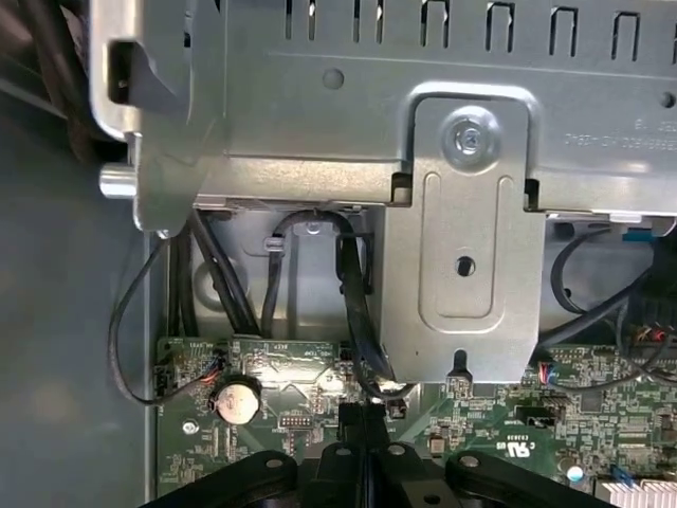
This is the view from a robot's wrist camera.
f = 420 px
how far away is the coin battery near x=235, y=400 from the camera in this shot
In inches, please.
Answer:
approx. 7.9 inches
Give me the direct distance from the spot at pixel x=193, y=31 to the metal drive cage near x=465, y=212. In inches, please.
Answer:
approx. 3.3 inches
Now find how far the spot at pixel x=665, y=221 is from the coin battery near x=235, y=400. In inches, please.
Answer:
approx. 7.4 inches
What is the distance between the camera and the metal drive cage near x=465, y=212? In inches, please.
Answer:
approx. 4.8 inches
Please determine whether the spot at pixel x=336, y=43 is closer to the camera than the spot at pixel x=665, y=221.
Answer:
yep
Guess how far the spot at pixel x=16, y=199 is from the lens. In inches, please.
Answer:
approx. 4.3 inches
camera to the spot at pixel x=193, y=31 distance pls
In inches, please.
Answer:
approx. 3.3 inches
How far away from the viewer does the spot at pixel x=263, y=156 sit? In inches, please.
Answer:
approx. 4.7 inches
